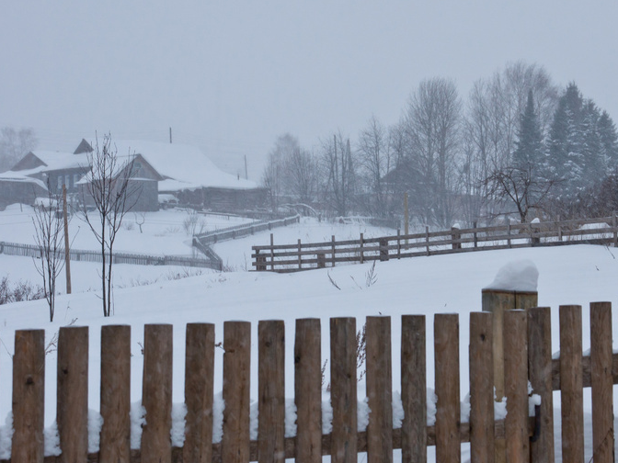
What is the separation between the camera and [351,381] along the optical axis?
2284 millimetres

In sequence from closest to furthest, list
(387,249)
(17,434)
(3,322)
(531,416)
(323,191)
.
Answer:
(17,434)
(531,416)
(3,322)
(387,249)
(323,191)

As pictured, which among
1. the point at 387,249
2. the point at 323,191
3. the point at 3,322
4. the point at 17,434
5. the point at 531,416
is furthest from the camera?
the point at 323,191

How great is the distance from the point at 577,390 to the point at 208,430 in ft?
4.84

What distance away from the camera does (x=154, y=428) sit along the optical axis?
2122 millimetres

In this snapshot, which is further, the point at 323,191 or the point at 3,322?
the point at 323,191

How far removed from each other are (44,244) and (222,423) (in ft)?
37.6

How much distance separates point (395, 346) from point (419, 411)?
331 centimetres

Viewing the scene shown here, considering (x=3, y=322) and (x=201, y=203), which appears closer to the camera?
(x=3, y=322)

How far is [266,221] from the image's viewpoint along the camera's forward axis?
51.4m

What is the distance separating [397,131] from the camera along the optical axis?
63.7m

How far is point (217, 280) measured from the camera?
744 inches

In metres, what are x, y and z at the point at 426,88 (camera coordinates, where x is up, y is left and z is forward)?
(12.92, -10.59, 56.45)

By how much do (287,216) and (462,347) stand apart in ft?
177

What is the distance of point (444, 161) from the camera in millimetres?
55604

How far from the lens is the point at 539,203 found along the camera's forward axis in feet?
95.5

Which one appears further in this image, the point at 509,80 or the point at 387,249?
the point at 509,80

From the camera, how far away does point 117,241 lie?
42.3 m

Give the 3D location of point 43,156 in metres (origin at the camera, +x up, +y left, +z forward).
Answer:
(7.49, 26.41, 64.13)

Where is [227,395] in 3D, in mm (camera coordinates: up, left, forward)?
(-561, 277, 2177)

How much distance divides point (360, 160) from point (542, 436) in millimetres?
68981

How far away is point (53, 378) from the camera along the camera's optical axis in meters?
4.71

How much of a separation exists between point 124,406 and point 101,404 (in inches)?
3.1
